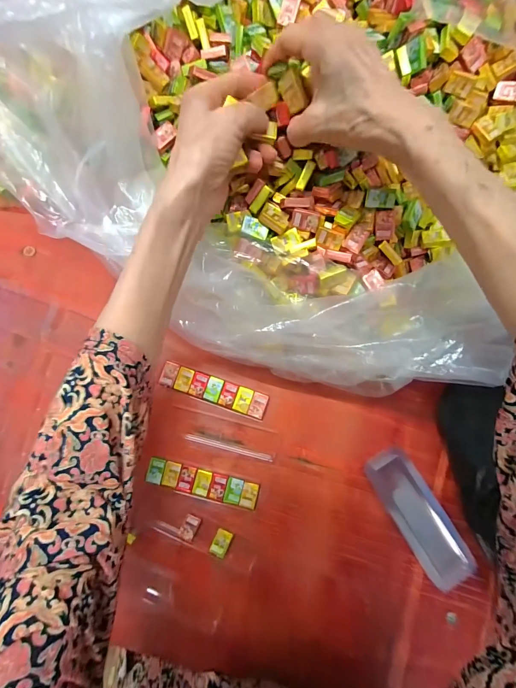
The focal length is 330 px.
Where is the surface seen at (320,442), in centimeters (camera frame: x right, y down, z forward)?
(6.9, 10.8, 35.9)

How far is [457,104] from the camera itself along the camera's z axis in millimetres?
320

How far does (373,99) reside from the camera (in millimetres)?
213

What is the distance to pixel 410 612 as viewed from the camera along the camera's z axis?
342mm

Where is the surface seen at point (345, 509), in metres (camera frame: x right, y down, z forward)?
(0.093, 0.175, 0.347)

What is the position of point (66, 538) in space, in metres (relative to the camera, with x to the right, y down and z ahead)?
(-0.114, 0.116, 0.194)

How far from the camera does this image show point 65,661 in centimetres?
17.2

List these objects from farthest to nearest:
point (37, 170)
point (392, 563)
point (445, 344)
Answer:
point (392, 563) → point (37, 170) → point (445, 344)

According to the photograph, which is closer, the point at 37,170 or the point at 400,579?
the point at 37,170

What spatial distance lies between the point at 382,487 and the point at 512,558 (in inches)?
5.70

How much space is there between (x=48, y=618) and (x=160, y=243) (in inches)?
8.82

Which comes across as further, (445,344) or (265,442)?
(265,442)

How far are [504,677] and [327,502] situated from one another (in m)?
0.188

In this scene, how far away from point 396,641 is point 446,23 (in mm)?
602

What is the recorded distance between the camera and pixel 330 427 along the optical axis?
36.0 centimetres

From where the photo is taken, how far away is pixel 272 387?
35.8cm

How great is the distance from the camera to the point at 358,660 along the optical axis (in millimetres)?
340

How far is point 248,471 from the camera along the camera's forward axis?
351 millimetres

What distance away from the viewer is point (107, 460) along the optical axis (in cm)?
22.1

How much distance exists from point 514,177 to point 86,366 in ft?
1.466

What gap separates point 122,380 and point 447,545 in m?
0.355

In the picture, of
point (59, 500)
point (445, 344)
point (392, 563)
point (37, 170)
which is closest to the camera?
point (59, 500)
